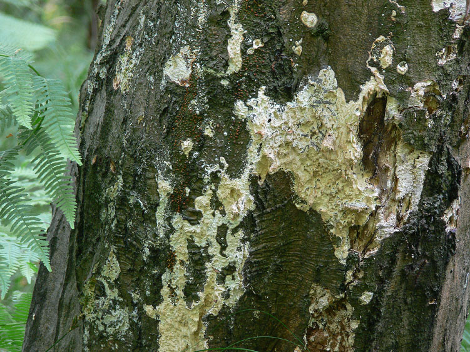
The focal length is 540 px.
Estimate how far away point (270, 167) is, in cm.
55.6
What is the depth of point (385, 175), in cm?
55.2
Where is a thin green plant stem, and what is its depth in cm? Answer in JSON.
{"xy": [278, 321], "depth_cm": 56.9}
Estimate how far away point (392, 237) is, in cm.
54.9
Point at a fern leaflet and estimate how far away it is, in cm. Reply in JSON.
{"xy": [51, 172], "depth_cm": 56.1}
